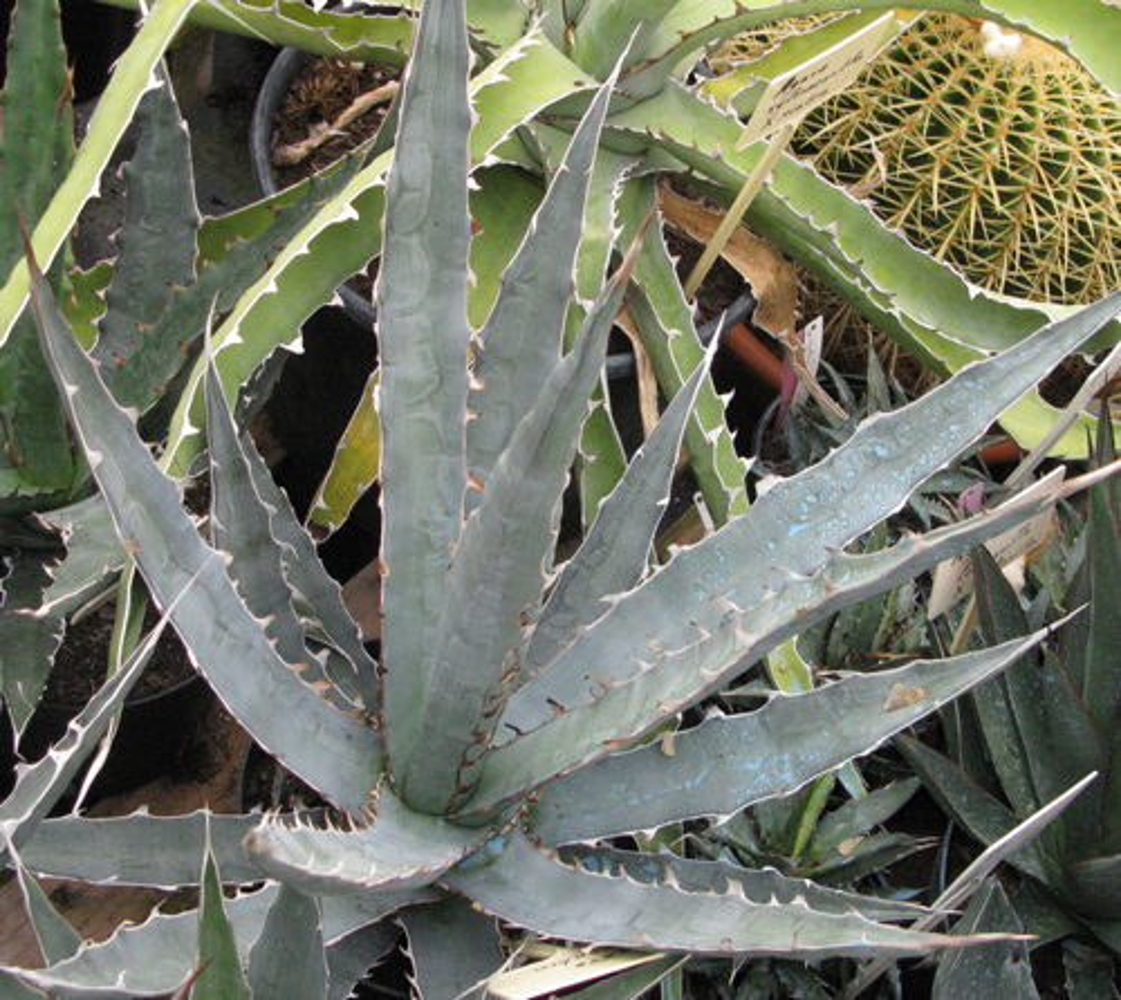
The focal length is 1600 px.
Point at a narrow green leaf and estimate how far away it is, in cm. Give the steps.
Position in the image: (503, 577)
Edges: (422, 806), (633, 250)
Span in the image = sqrt((633 - 422)^2 + (806 - 250)^2) = 595 px
True span: about 21.4 cm
Depth = focal length * true span / span in the image = 1600 * 21.4 / 595 = 57.5 cm
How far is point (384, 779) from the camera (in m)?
0.68
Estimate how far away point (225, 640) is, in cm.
62.7
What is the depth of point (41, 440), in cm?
80.7
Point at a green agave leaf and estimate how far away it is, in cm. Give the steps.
Position in the image: (205, 590)
Edges: (34, 285), (353, 810)
Span in the image = sqrt((353 - 34)^2 + (810 - 285)^2) = 614 px
True span: about 23.6 cm
Depth = focal length * true span / span in the image = 1600 * 23.6 / 614 = 61.5 cm
